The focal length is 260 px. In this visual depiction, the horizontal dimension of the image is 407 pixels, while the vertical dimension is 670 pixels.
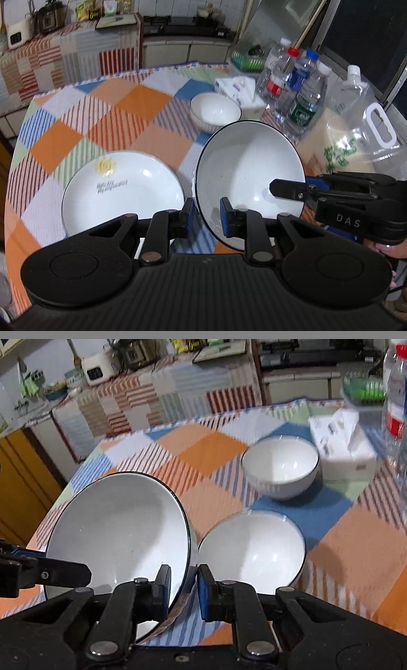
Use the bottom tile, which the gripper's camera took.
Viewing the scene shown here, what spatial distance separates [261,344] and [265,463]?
4.147 ft

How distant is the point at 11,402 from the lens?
1.925m

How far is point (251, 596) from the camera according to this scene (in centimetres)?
8.8

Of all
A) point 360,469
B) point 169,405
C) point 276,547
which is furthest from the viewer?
point 169,405

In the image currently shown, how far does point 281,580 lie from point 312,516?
111 millimetres

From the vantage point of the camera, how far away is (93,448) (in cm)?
166.1

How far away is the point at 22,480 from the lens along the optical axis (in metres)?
0.674

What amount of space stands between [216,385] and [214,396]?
63mm

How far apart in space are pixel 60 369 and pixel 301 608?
225.4 centimetres

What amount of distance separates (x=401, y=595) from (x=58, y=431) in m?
1.948

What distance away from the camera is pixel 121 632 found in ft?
0.202

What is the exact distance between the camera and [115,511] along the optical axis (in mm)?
177

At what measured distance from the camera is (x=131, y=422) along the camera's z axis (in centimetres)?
149.7

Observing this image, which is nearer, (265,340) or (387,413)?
(387,413)

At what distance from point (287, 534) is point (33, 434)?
79.2 cm

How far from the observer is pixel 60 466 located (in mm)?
1835

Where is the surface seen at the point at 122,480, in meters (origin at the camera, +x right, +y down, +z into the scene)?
(-0.053, -0.016, 0.171)

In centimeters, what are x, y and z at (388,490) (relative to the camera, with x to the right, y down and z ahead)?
(28.6, -2.3, 33.9)

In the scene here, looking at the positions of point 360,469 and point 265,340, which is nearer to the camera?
point 360,469

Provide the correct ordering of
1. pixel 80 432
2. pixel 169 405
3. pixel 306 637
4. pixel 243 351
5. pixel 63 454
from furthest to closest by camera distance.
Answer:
pixel 63 454, pixel 80 432, pixel 169 405, pixel 243 351, pixel 306 637

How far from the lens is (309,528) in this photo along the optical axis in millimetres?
340

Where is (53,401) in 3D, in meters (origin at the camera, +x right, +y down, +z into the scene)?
(-1.113, -0.794, 1.672)

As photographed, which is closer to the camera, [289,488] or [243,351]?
[289,488]
